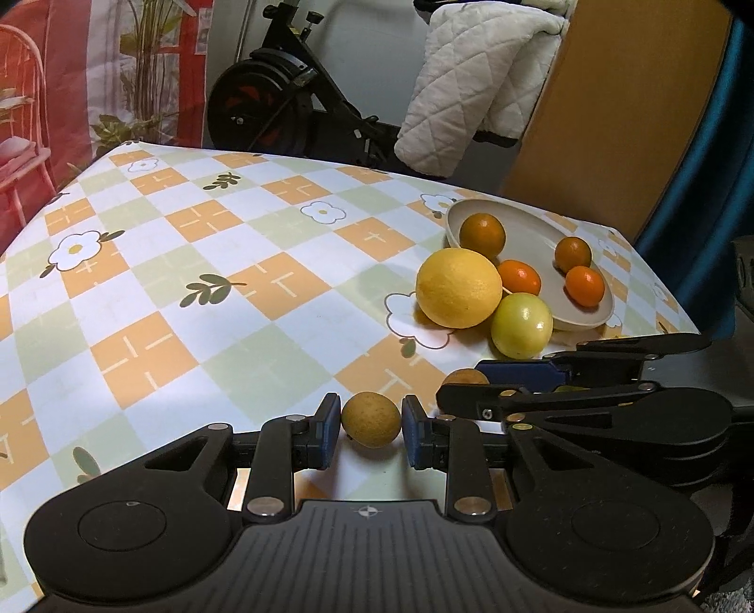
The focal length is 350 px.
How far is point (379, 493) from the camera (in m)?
0.161
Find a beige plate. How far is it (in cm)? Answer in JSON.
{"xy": [532, 239], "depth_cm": 37.7}
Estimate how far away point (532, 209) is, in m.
0.483
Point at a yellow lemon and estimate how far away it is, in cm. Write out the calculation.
Location: (459, 286)
Edge pixels: (458, 248), (458, 328)
Span in pixels = 328 - 248 = 80 px
Physical span ~ 5.4 cm
Depth = focal length * physical span / span in pixels = 350 * 5.4 / 80 = 23.6 cm
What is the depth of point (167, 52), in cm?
58.4
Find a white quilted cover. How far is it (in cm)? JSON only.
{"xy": [488, 54], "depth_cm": 56.4}
